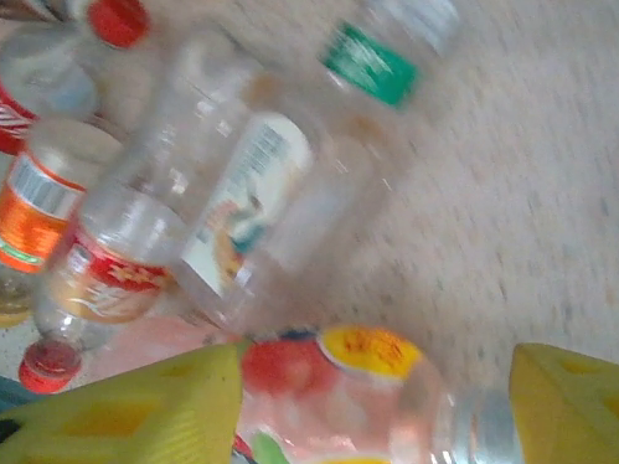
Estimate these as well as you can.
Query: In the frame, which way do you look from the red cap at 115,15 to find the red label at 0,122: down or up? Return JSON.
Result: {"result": "down"}
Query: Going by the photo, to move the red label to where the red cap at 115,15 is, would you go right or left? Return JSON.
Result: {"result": "right"}
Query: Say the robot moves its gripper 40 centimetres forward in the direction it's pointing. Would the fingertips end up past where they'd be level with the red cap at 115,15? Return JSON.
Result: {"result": true}
